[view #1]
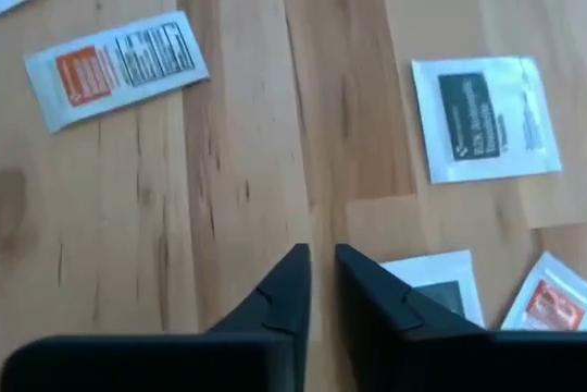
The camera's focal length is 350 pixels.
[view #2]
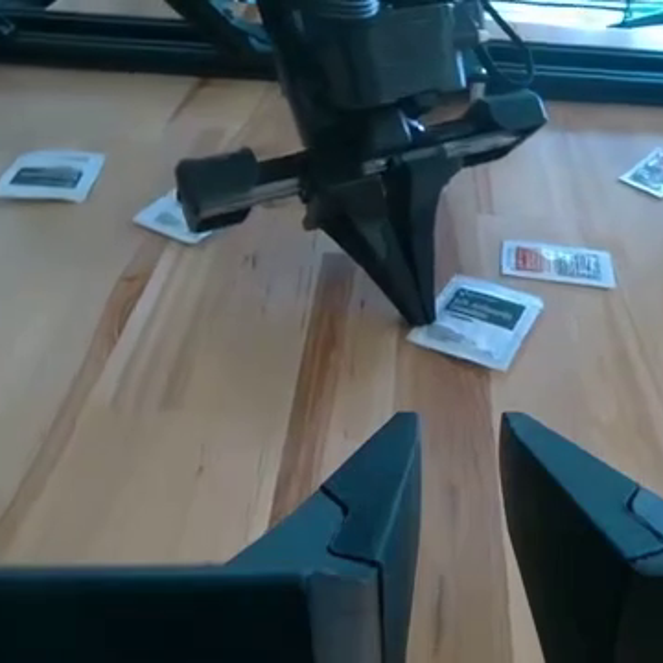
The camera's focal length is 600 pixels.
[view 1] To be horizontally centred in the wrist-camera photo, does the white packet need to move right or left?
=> Right.
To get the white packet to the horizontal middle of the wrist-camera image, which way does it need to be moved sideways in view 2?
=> Left.
